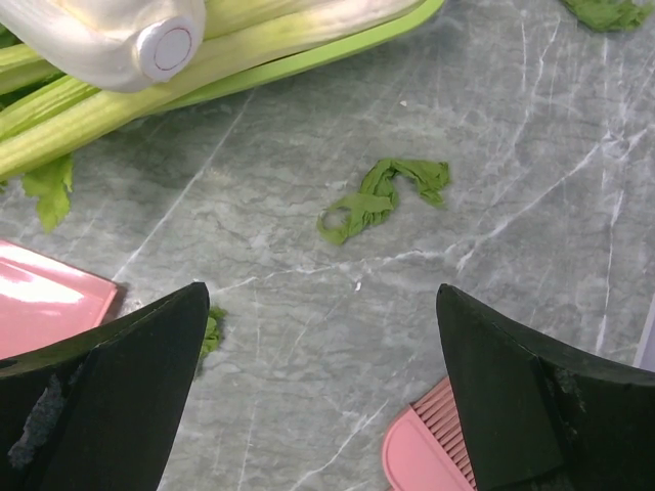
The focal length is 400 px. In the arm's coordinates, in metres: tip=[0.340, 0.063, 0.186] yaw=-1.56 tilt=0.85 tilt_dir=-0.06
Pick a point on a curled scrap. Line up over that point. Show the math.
Curled scrap: at (381, 198)
Going straight down, the gripper lands at: (313, 260)
Error right in the picture ≈ 0.053 m
Error up in the picture ≈ 0.048 m
Picture right, in the arm's axes = (cos(yaw), sin(yaw)) = (cos(-1.56), sin(-1.56)) = (0.011, -1.000)
Picture up, in the arm's axes = (-sin(yaw), cos(yaw)) = (1.000, 0.011)
Move = error right · picture right + error up · picture up = 0.053 · (0.011, -1.000) + 0.048 · (1.000, 0.011) = (0.049, -0.052) m
Target = tip + move = (0.340, 0.063) + (0.049, -0.052) = (0.389, 0.011) m
Length of the move = √(0.049² + (-0.052)²) = 0.071 m
Lined up already (within 0.02 m)? 0.071 ≥ 0.02, so no
